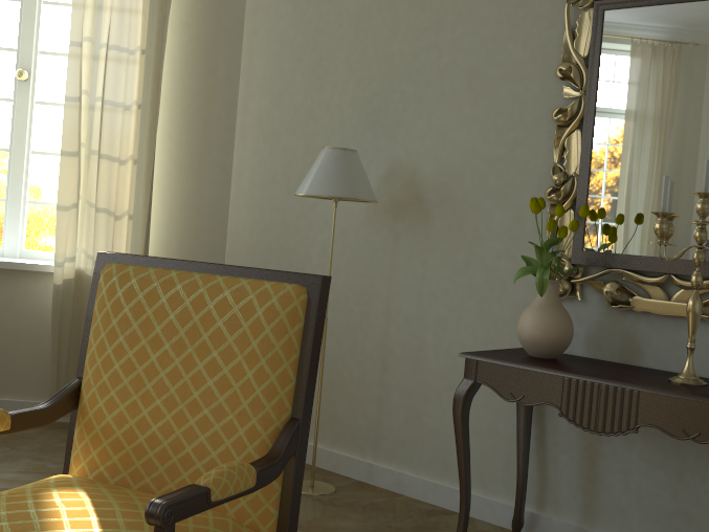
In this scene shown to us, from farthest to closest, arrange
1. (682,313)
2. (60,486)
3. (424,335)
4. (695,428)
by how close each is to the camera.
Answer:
(424,335) > (682,313) > (695,428) > (60,486)

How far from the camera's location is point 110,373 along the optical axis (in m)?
2.28

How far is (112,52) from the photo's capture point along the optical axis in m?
4.93

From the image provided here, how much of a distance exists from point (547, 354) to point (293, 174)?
1907 mm

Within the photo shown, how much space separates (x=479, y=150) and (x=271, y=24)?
5.13 feet

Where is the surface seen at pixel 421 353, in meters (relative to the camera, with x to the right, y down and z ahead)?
(0.31, 0.40, 4.25)

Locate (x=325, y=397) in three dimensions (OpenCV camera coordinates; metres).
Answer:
(-0.15, 0.65, 4.65)

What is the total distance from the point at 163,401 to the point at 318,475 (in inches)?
94.4

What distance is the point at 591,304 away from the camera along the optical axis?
369 centimetres

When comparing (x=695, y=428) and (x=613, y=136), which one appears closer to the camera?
(x=695, y=428)

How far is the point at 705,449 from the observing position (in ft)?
11.1

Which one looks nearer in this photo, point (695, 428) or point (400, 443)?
point (695, 428)

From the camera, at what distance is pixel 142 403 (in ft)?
7.31

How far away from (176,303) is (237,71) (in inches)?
124

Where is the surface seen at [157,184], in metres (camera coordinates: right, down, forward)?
(-1.09, -0.45, 5.14)

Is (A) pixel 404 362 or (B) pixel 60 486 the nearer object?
(B) pixel 60 486

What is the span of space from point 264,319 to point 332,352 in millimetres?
2531

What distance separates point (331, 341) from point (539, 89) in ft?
5.31

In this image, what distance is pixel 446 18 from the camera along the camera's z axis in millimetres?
4202

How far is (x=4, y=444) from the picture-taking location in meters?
4.59

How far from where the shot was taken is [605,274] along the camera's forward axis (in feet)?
11.8

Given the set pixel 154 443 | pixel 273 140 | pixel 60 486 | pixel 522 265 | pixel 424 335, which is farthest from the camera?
pixel 273 140

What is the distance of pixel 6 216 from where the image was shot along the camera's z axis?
17.7 ft
